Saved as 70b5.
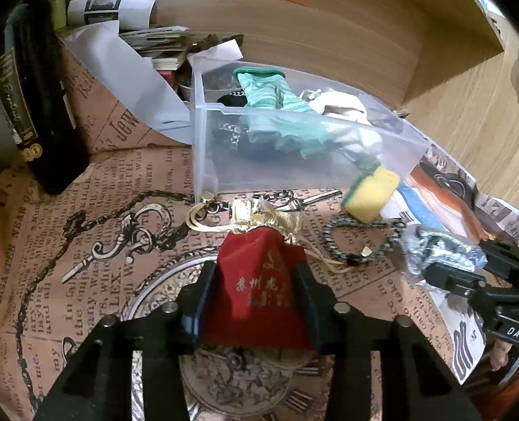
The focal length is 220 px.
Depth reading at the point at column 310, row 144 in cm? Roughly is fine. 15
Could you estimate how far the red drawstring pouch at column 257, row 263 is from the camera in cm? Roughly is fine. 10
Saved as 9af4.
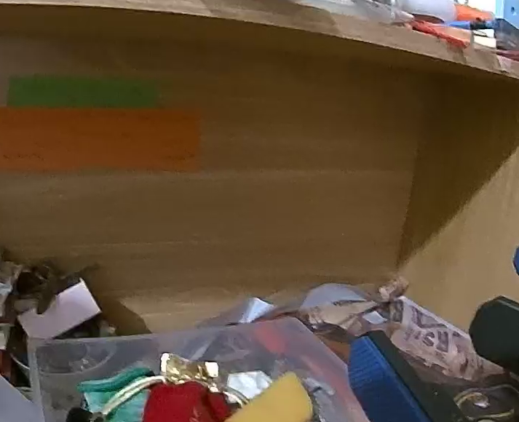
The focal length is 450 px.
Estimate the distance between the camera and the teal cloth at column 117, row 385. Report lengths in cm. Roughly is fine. 29
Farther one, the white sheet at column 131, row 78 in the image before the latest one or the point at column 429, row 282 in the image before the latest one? white sheet at column 131, row 78 in the image before the latest one
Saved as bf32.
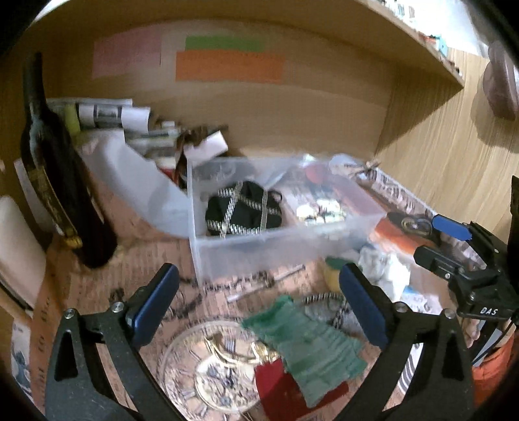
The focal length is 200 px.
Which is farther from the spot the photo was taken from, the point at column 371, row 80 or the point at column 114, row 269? point at column 371, row 80
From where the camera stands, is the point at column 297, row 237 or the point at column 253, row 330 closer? point at column 253, row 330
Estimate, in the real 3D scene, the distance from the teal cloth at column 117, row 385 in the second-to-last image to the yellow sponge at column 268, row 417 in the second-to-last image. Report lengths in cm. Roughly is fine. 11
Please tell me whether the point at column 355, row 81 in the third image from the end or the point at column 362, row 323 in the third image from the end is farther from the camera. point at column 355, row 81 in the third image from the end
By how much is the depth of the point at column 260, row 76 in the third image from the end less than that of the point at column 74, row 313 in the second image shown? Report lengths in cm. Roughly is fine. 19
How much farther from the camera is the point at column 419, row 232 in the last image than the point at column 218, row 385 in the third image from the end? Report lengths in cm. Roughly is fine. 25
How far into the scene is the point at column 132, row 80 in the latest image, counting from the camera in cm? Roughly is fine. 25
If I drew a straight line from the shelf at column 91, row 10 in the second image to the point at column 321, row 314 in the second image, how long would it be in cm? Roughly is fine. 50
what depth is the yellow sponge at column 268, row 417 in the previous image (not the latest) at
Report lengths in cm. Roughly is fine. 28
